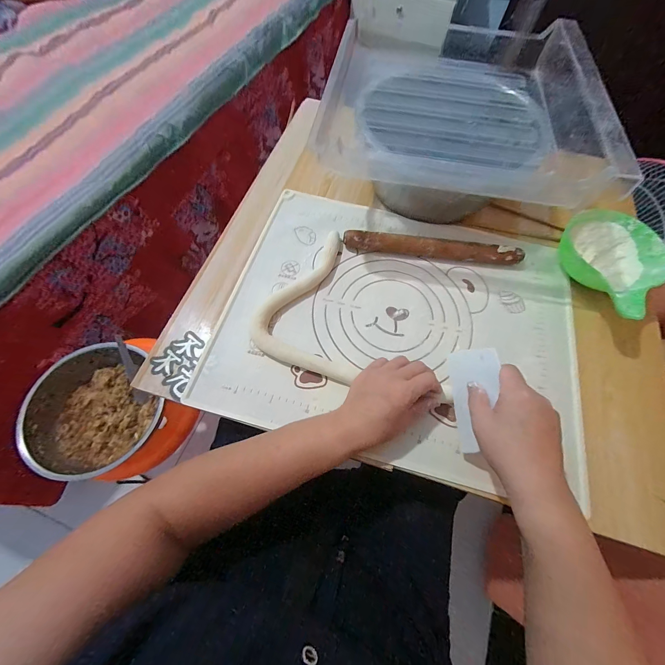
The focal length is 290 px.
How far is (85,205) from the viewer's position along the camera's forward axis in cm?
59.3

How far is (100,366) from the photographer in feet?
1.904

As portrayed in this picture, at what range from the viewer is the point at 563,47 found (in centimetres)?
44.0

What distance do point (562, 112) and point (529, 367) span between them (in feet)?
1.222

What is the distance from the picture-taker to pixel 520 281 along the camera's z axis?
46.4cm

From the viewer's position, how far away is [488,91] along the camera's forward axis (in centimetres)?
48.1

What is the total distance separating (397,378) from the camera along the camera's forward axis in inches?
12.82

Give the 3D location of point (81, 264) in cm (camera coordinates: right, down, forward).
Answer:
(-53.2, -14.4, 61.7)

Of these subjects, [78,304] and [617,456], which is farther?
[78,304]

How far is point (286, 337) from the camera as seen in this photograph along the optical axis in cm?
40.9

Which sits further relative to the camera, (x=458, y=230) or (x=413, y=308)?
(x=458, y=230)

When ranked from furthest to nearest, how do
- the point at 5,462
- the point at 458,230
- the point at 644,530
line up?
the point at 5,462
the point at 458,230
the point at 644,530

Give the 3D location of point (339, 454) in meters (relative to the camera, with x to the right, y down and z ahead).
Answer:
(0.007, 0.128, 0.305)

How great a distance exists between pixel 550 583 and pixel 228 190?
110.0 centimetres

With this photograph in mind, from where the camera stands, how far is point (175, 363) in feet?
1.295

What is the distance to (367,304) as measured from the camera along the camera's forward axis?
1.441ft

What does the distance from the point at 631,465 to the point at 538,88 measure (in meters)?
0.580

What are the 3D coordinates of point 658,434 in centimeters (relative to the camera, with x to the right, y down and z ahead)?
(41.4, 12.9, 37.0)

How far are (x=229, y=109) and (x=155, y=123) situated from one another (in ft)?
0.936

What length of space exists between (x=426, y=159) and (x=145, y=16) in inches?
42.69

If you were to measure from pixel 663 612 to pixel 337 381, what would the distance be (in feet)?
1.650

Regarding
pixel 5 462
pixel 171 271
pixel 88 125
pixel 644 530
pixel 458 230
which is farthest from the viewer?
pixel 171 271

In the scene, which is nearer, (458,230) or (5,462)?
(458,230)
